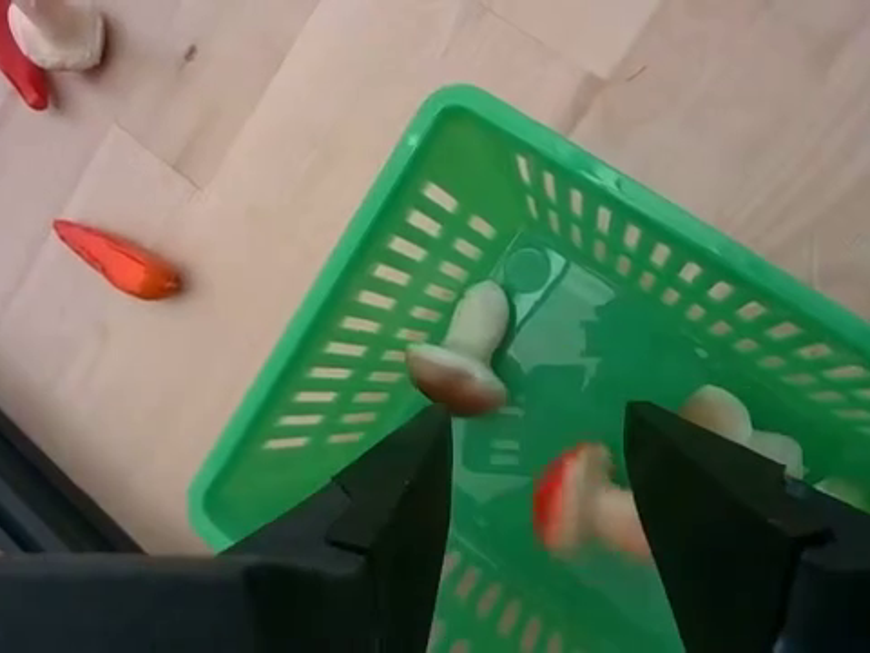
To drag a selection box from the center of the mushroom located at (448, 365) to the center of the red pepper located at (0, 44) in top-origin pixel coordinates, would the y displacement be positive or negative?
Negative
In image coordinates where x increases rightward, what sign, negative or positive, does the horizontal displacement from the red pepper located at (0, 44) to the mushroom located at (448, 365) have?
Positive
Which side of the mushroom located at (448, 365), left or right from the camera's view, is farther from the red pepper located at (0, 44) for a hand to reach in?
Right
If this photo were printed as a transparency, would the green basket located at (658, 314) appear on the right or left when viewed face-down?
Left
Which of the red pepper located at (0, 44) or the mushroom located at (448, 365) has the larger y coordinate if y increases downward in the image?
The mushroom
